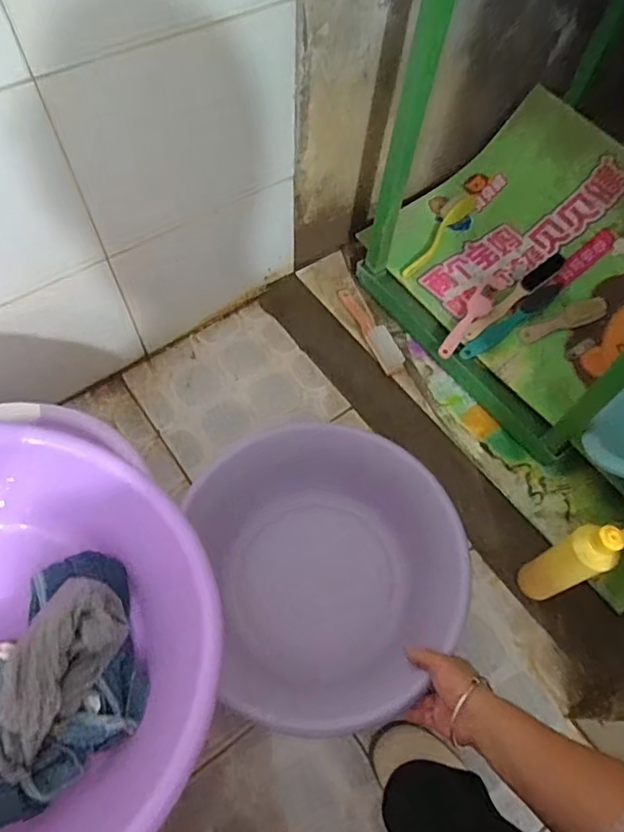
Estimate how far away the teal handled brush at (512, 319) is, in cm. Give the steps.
Edge pixels: (464, 359), (560, 283)
Real span across the line of sight ≈ 21.6 cm
Span in pixels = √((560 − 464)² + (359 − 283)²) = 122 px
Focal length ≈ 530 px
Depth = focal length × real span / span in pixels = 530 × 21.6 / 122 = 93.8 cm
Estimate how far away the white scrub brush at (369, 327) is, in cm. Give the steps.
Edge pixels: (347, 289), (398, 372)
Real span across the line of sight ≈ 18.0 cm
Span in pixels = √((398 − 347)² + (372 − 289)²) = 97 px
Depth = focal length × real span / span in pixels = 530 × 18.0 / 97 = 98.4 cm
